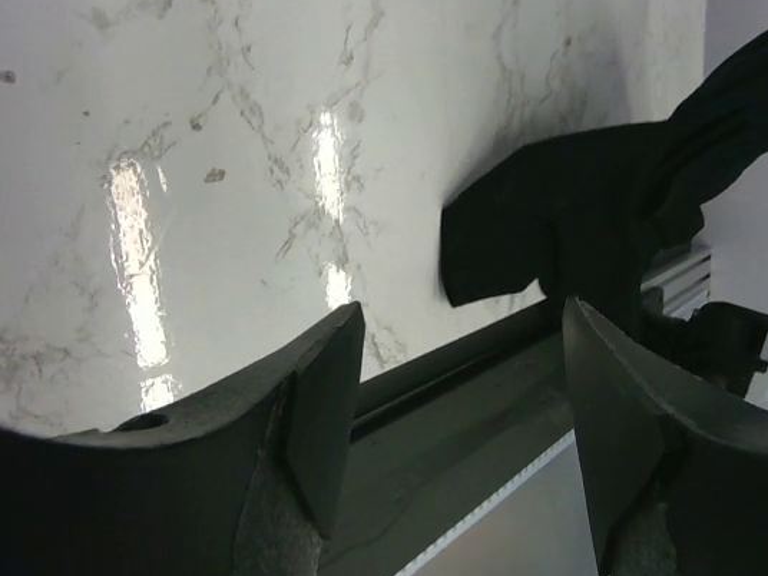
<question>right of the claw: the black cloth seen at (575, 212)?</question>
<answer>yes</answer>
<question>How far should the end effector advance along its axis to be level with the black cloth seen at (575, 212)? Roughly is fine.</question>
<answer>23 cm</answer>
